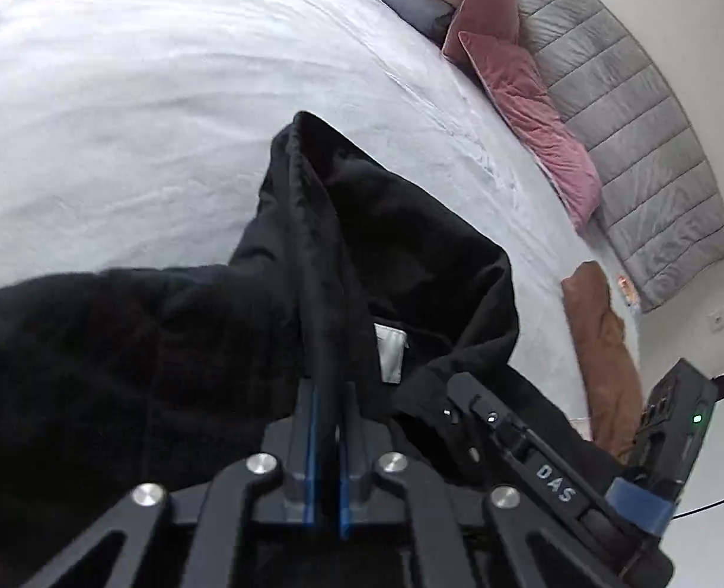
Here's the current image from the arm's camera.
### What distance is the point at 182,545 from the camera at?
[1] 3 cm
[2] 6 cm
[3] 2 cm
[2]

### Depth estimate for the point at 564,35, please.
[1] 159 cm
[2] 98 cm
[2]

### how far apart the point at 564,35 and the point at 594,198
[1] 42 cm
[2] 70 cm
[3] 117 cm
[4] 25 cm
[2]

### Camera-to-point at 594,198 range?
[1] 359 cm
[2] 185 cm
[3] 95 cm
[3]

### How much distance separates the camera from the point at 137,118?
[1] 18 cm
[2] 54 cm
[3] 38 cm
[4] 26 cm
[1]

